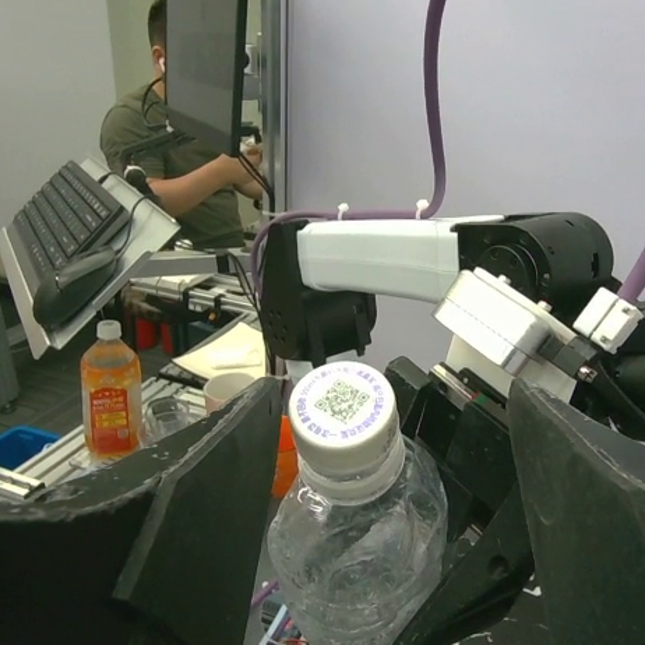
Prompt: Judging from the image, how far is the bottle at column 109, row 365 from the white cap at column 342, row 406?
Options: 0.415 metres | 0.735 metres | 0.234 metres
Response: 0.735 metres

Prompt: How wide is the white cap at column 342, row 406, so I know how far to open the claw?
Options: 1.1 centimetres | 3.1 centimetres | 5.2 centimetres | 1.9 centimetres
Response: 3.1 centimetres

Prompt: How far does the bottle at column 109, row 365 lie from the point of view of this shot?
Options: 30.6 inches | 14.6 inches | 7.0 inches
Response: 30.6 inches

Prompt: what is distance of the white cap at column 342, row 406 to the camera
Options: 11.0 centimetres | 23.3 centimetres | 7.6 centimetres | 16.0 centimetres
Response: 16.0 centimetres

